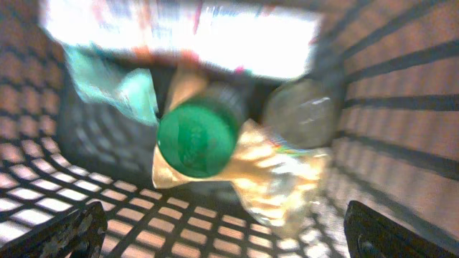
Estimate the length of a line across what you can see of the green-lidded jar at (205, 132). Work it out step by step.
Actual span ≈ 6.0 cm
Edge pixels: (184, 102), (227, 162)
Span in the image = sqrt((227 - 184)^2 + (162 - 102)^2) = 74 px
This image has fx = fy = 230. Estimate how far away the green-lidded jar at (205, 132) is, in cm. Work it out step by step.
Distance from the camera = focal length * actual span / span in the image = 230 * 6.0 / 74 = 18.6 cm
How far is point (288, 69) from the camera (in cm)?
20.6
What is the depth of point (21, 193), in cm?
23.8
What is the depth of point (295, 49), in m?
0.20
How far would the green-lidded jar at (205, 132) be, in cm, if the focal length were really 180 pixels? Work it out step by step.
Distance from the camera = focal length * actual span / span in the image = 180 * 6.0 / 74 = 14.6 cm
